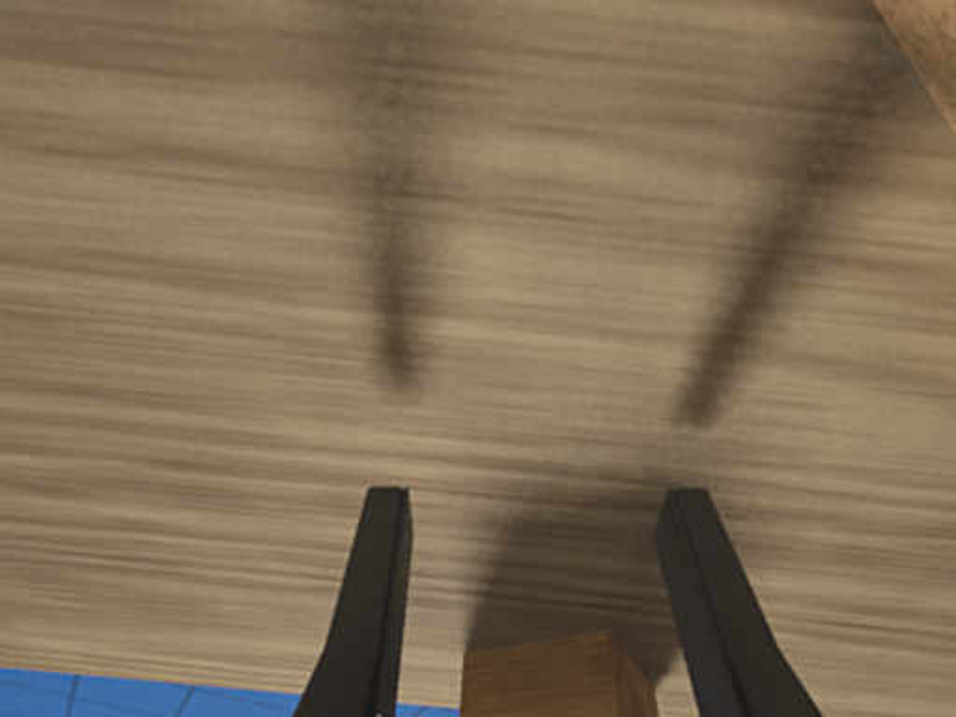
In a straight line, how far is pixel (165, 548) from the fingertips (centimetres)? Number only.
9.4
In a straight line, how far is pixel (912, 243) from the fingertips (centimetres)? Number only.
6.9
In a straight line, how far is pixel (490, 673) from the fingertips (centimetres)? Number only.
8.3
